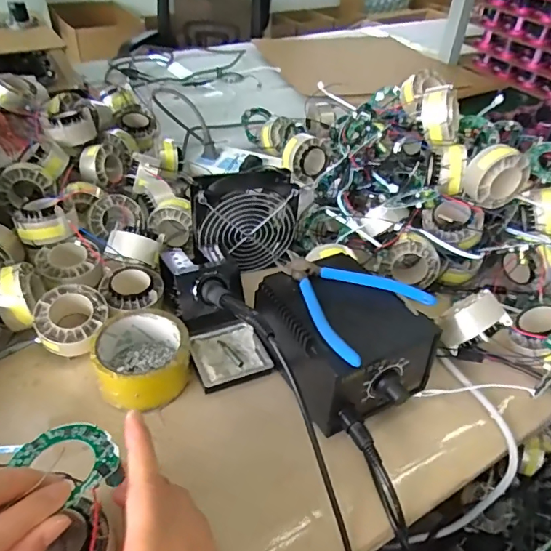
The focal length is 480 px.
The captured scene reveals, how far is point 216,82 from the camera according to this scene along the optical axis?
3.673ft

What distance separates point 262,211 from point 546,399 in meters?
0.354

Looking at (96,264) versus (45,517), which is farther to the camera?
(96,264)

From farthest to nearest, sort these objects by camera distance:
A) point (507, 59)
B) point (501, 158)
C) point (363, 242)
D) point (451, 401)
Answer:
1. point (507, 59)
2. point (363, 242)
3. point (501, 158)
4. point (451, 401)

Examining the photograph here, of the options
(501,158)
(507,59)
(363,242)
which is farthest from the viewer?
(507,59)

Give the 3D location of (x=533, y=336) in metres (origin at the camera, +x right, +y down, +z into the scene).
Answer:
(0.261, 0.061, 0.480)

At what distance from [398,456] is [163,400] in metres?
0.222

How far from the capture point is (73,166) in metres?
0.651

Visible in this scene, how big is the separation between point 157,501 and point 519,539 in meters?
0.663

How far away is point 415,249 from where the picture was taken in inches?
21.20

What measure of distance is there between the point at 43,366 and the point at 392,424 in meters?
0.340

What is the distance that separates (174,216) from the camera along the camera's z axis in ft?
1.920

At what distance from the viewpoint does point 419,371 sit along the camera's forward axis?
0.435 meters

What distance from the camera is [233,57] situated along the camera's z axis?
1.290 metres

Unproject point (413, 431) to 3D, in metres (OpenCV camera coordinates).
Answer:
(0.130, 0.146, 0.446)

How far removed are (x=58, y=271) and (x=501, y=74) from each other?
1280mm

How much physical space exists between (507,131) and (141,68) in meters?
0.892

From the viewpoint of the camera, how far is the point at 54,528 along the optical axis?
0.862ft

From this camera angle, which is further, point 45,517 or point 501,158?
point 501,158

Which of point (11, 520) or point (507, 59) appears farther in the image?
point (507, 59)

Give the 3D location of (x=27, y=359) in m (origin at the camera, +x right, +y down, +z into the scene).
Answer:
(-0.243, 0.083, 0.468)

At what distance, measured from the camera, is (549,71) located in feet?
3.935

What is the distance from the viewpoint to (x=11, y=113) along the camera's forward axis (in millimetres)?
703
